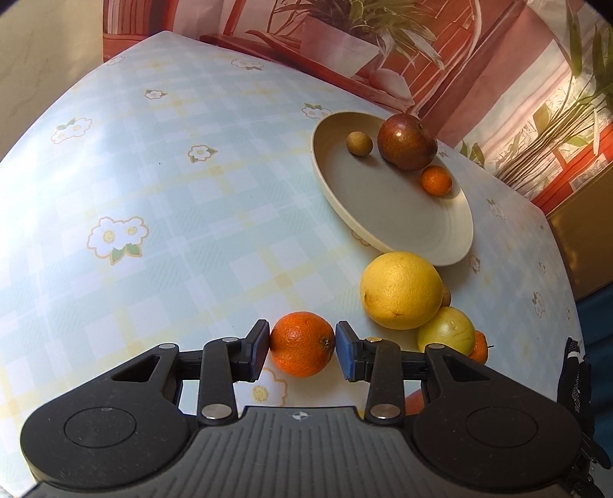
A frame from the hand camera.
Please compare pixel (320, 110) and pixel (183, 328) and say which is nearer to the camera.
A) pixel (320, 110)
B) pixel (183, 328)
B
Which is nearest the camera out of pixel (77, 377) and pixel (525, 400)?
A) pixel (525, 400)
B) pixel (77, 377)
A
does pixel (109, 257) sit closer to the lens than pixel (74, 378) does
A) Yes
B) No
B
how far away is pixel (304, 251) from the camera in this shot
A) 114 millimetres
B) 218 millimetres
B
